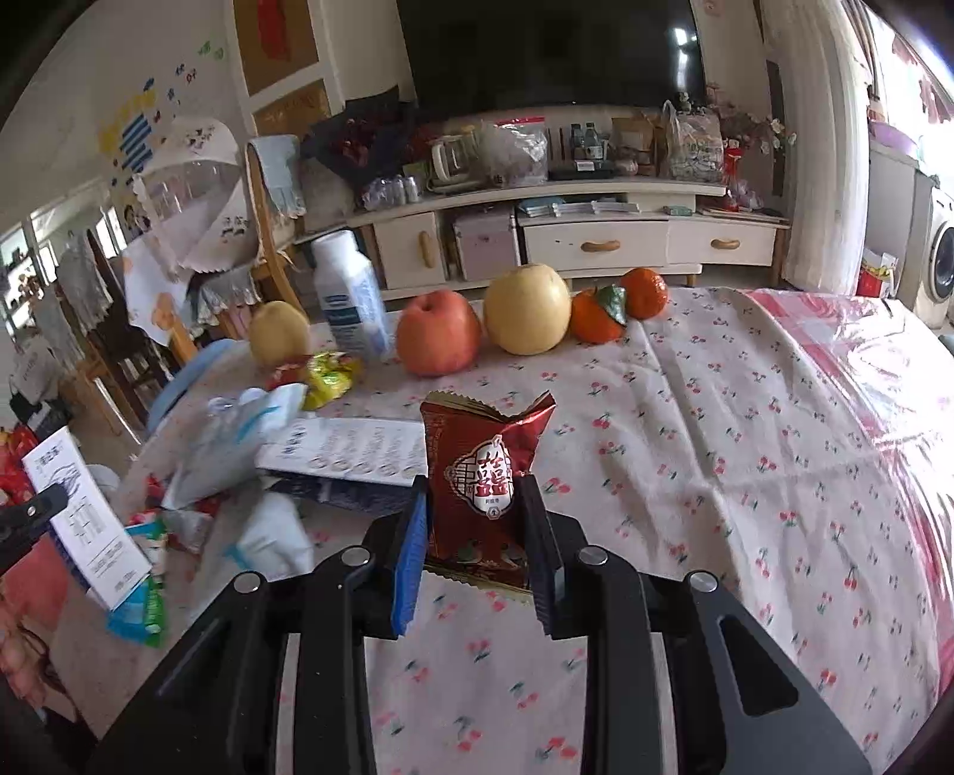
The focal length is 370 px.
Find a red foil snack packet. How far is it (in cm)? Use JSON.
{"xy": [480, 483], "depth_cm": 10.6}
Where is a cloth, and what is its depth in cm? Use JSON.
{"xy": [716, 477], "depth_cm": 19.3}
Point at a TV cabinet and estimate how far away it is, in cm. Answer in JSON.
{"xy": [596, 238], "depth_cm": 117.7}
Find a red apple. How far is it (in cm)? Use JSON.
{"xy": [438, 340], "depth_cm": 29.2}
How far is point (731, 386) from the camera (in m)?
0.248
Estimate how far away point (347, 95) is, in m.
1.087
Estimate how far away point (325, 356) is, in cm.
30.9
